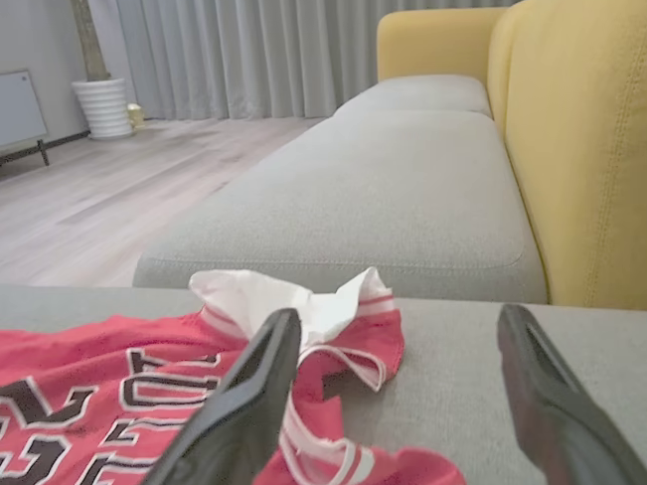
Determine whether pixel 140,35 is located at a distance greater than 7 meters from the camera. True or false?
False

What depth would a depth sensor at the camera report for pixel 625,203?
0.46 meters

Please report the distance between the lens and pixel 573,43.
0.59 meters

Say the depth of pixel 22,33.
3.19 meters

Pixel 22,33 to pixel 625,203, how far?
3.62 meters

